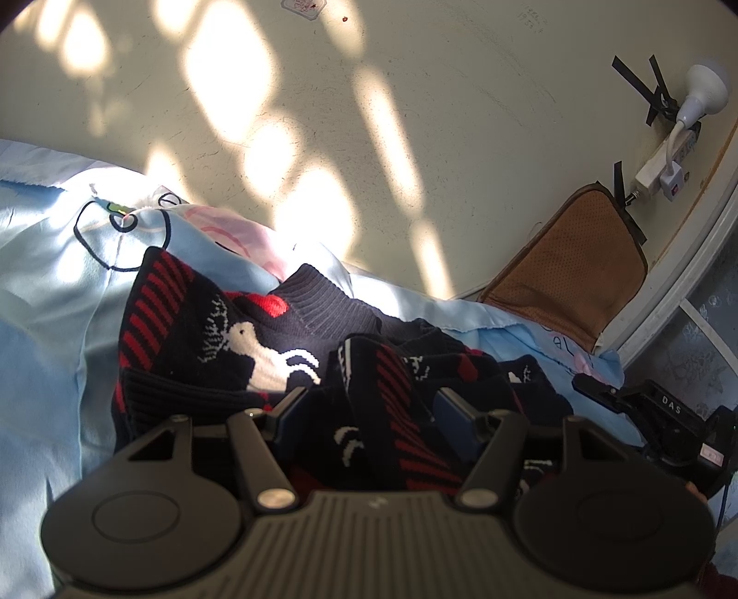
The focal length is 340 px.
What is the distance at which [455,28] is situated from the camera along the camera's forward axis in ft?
0.73

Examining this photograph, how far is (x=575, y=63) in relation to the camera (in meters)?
0.25

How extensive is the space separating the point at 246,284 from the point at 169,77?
0.20 meters

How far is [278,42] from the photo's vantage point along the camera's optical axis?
205 mm

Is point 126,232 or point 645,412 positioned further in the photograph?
point 645,412

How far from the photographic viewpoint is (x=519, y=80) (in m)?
0.27

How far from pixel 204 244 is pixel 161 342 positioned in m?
0.10

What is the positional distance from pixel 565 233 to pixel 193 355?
431mm

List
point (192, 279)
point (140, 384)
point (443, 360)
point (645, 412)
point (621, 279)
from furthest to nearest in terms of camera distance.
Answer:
point (621, 279) → point (645, 412) → point (443, 360) → point (192, 279) → point (140, 384)

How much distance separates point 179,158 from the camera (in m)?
0.25

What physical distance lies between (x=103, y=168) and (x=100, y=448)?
0.799 ft

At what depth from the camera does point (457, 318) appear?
37.4cm

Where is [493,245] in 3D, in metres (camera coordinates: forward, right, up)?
(0.403, 0.145, 0.087)

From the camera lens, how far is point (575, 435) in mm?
78

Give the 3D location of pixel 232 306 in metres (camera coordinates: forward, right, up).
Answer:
(0.173, -0.077, 0.005)

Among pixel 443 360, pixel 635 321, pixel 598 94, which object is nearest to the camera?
pixel 443 360

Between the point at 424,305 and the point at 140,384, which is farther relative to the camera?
the point at 424,305

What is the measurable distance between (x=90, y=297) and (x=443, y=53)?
1.075ft

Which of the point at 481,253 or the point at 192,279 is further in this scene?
the point at 481,253

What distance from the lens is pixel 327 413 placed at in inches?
5.91

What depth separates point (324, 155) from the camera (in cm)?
28.6

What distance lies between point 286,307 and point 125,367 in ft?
0.36

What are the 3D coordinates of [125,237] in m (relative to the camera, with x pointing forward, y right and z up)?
(0.172, -0.160, 0.050)
